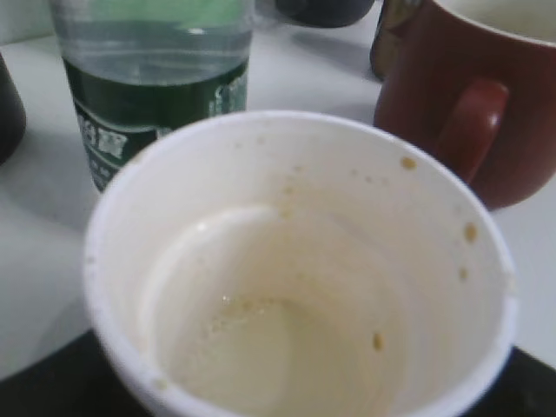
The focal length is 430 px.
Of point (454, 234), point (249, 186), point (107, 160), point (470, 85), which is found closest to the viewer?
point (454, 234)

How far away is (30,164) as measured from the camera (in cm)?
20.0

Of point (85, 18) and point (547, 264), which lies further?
point (547, 264)

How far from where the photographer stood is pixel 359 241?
0.381ft

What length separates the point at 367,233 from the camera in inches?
4.47

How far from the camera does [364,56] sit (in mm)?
319

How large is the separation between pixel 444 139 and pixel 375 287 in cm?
6.7

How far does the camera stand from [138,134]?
127 millimetres

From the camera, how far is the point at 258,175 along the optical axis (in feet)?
0.364

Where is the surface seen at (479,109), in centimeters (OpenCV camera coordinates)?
(6.9, -2.9, 14.9)

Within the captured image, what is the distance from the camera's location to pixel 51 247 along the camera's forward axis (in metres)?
0.166

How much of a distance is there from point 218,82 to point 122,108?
2.8 cm

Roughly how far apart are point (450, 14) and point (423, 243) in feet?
0.352

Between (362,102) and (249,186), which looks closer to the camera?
(249,186)

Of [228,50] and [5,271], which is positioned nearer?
[228,50]

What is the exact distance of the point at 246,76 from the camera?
143 mm

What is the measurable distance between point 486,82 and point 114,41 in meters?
0.128

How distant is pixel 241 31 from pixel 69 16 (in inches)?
1.85

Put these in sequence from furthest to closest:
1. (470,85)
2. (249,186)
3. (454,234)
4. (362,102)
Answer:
(362,102) > (470,85) > (249,186) > (454,234)

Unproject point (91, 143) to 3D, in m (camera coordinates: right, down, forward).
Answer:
(-0.060, -0.016, 0.139)

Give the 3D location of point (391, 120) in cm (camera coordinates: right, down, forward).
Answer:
(5.3, -3.4, 20.0)

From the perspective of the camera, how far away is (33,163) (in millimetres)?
201

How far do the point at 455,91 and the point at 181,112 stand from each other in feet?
0.351
